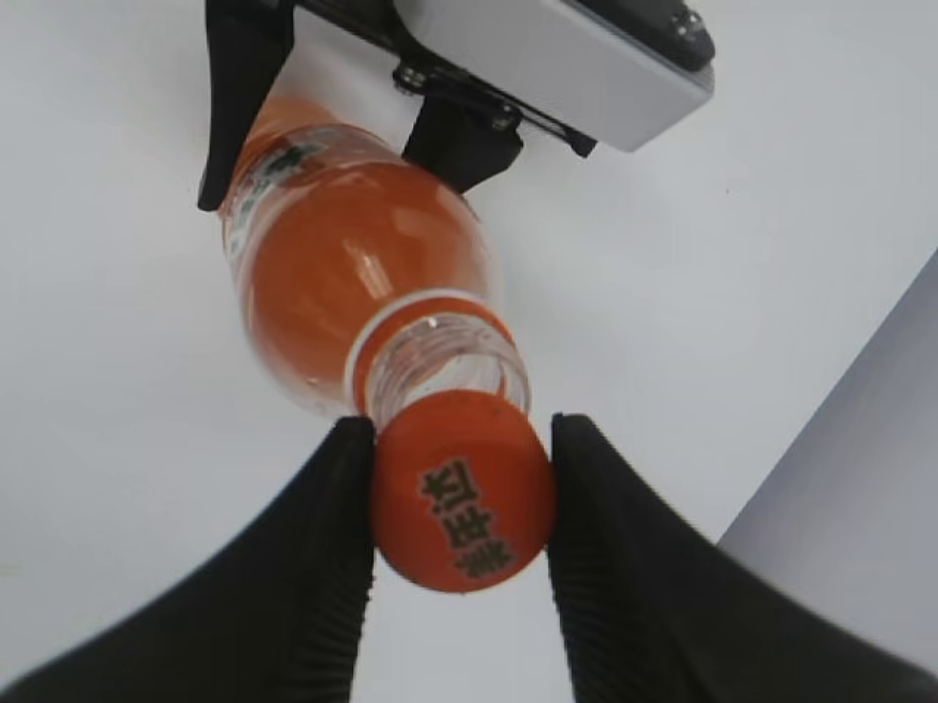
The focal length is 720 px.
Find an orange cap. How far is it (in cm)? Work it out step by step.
Location: (463, 491)
Edges: (463, 391), (463, 592)
Size in the image = 592 - 391 = 201 px
Real size: about 3.0 cm
Depth = focal length * real size / size in the image = 720 * 3.0 / 201 = 10.7 cm
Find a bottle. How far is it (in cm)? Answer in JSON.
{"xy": [359, 259], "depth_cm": 15.1}
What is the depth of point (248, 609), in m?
0.069
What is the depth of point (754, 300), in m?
0.432
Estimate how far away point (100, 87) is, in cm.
28.8
